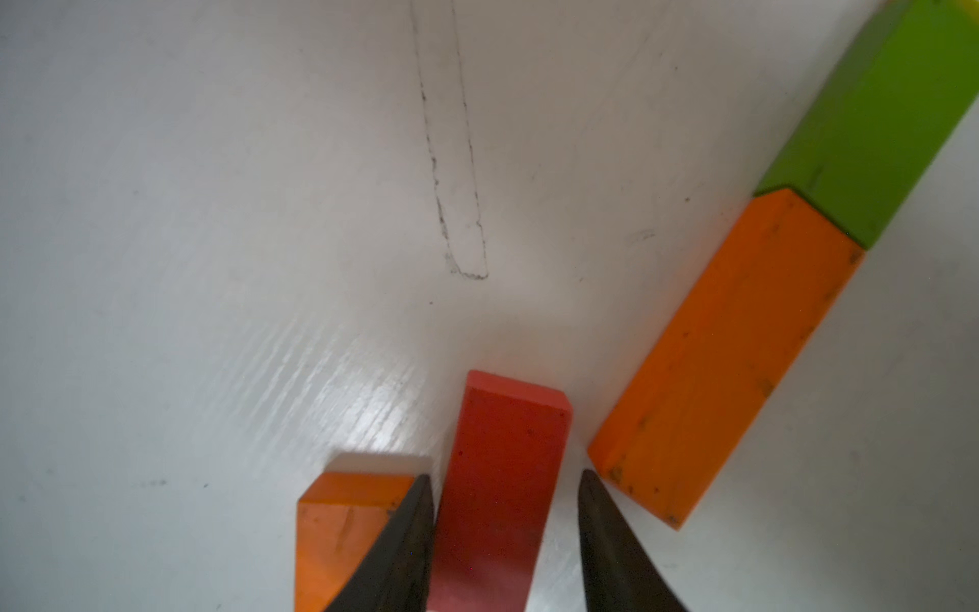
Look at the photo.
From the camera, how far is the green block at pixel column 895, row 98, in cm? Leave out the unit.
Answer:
9
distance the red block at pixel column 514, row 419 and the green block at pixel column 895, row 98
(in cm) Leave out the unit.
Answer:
12
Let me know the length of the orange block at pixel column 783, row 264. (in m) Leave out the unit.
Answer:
0.08
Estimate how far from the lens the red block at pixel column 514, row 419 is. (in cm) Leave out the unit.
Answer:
9
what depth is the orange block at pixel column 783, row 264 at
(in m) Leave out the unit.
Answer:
0.09
